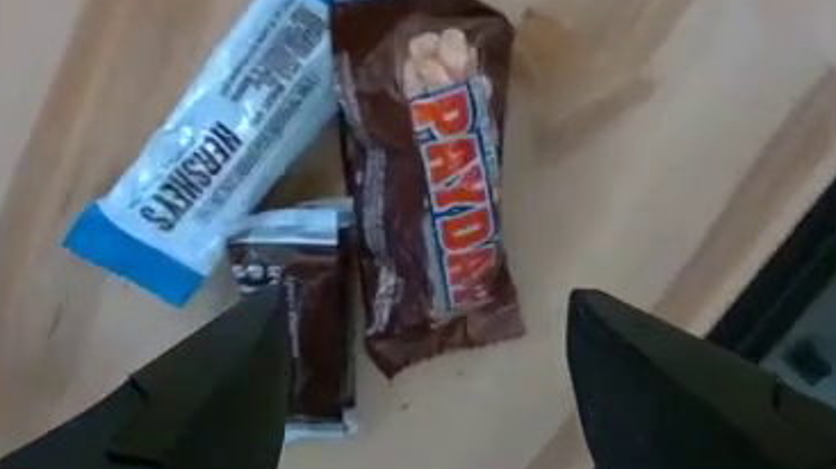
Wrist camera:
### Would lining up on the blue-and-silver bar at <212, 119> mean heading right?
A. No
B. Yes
A.

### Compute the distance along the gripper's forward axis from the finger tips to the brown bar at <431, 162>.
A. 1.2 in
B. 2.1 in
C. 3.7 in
B.

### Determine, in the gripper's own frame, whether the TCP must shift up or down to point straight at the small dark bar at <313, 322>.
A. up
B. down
B.

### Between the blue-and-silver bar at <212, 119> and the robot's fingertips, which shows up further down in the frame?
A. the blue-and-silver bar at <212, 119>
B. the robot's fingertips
B.

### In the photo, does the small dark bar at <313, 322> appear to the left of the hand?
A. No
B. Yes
B.

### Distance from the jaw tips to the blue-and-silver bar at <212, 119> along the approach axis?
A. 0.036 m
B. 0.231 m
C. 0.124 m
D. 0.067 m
D.

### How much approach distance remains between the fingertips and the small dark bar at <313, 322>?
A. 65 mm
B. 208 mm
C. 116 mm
A.

